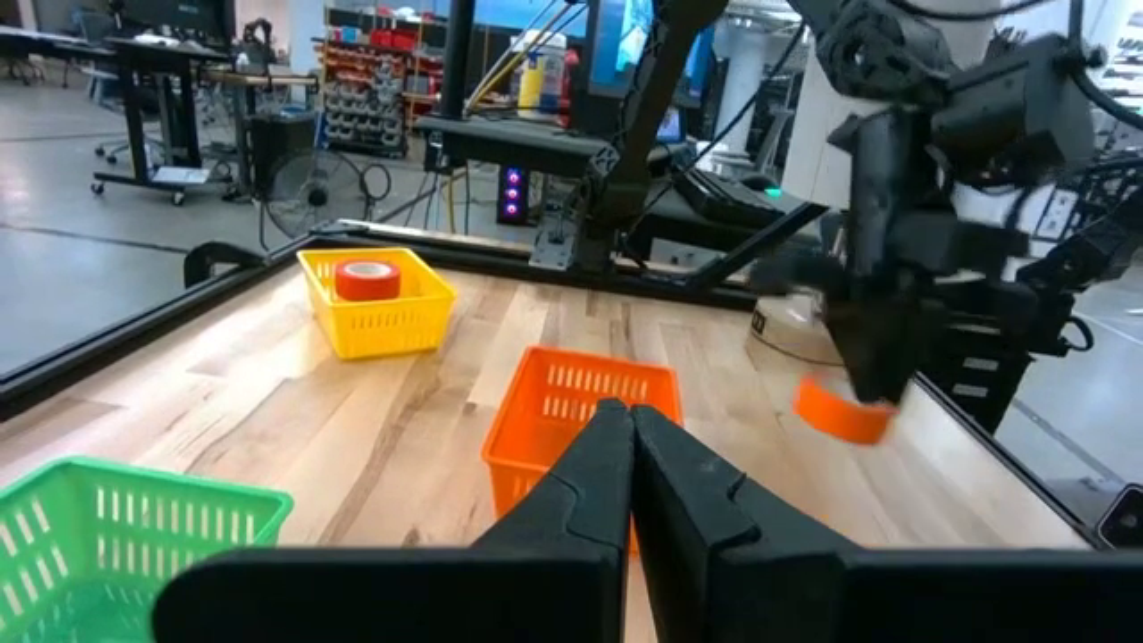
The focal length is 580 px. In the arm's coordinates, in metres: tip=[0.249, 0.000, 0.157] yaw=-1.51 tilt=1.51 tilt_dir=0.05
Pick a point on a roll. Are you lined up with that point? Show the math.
Roll: pixel (840, 411)
Spot straight below the gripper: below the picture
Error right in the picture ≈ 0.195 m
Error up in the picture ≈ 0.262 m
Picture right, in the arm's axes = (cos(yaw), sin(yaw)) = (cos(-1.51), sin(-1.51)) = (0.061, -0.998)
Picture up, in the arm's axes = (-sin(yaw), cos(yaw)) = (0.998, 0.061)
Move = error right * picture right + error up * picture up = 0.195 * (0.061, -0.998) + 0.262 * (0.998, 0.061) = (0.273, -0.179) m
Goal = tip + move = (0.249, 0.000) + (0.273, -0.179) = (0.522, -0.179) m
Length of the move = sqrt(0.273^2 + (-0.179)^2) = 0.326 m
Lined up (within 0.02 m)? 0.326 >= 0.02, so no
